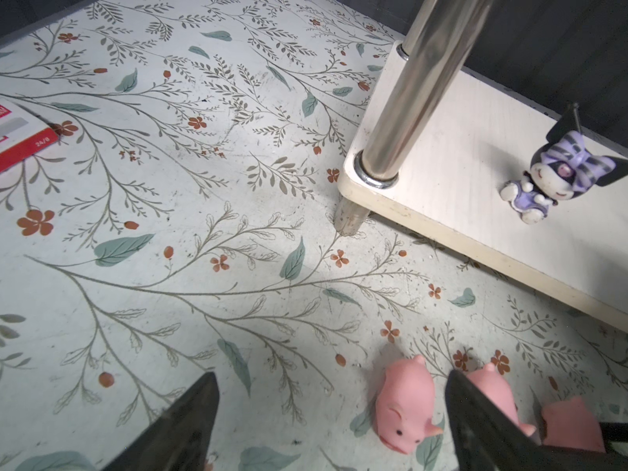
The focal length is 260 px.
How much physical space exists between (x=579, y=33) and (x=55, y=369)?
2.209 ft

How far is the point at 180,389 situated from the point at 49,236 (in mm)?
120

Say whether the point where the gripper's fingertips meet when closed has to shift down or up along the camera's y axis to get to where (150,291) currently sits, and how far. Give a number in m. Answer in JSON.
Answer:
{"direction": "up", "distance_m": 0.019}

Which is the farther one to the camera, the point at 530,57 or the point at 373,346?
the point at 530,57

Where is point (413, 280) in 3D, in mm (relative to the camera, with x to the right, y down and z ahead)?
(83, 35, 212)

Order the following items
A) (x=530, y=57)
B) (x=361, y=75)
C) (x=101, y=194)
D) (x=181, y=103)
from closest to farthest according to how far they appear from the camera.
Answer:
(x=101, y=194) → (x=181, y=103) → (x=361, y=75) → (x=530, y=57)

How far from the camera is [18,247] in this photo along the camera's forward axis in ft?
0.548

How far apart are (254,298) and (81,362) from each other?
9.1 centimetres

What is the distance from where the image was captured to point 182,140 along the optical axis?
0.748ft

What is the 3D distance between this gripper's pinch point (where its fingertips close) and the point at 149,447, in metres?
0.053

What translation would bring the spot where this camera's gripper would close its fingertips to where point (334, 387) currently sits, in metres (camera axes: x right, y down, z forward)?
(0.008, 0.038, 0.071)

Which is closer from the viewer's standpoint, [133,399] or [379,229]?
[133,399]

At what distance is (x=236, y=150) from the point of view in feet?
0.771

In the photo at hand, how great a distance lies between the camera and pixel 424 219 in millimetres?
161

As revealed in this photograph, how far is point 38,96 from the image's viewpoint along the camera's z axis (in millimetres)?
217

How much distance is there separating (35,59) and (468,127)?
362 millimetres

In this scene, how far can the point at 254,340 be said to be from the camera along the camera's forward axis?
0.554 ft

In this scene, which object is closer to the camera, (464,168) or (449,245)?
(449,245)

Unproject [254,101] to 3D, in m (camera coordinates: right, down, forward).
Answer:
(-0.058, -0.125, 0.268)

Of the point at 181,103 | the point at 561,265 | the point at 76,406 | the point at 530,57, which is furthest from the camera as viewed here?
the point at 530,57

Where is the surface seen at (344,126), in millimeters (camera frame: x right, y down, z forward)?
(34, -109, 282)

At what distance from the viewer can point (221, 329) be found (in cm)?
16.8

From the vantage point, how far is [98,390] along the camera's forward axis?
14.4 centimetres

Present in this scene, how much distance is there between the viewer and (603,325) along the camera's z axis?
23.3 cm

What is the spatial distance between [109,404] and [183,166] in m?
0.151

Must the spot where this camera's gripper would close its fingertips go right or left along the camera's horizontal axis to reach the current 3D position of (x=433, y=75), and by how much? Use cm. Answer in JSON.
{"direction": "right", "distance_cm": 4.5}
